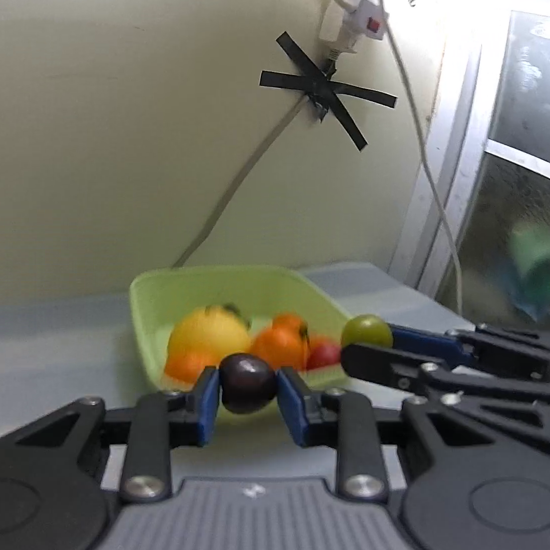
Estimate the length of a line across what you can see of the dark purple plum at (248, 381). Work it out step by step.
Real span: about 2.5 cm
Edges: (245, 353), (252, 412)
Span in pixels = sqrt((252 - 245)^2 + (412 - 353)^2) = 59 px
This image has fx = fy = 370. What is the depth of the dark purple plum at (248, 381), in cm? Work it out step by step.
Depth = focal length * real span / span in pixels = 370 * 2.5 / 59 = 15.7 cm
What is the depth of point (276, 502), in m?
0.054
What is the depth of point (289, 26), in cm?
34.6
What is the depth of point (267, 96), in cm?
38.1
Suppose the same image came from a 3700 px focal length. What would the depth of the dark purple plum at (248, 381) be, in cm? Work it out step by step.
Depth = focal length * real span / span in pixels = 3700 * 2.5 / 59 = 156.8 cm
